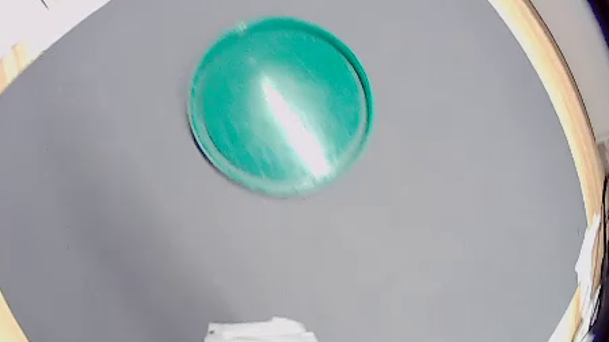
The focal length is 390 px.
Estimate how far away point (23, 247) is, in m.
0.17
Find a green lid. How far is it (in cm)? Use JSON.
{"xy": [281, 109], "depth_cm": 17.7}
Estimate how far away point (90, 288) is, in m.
0.17
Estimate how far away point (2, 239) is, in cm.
16.9
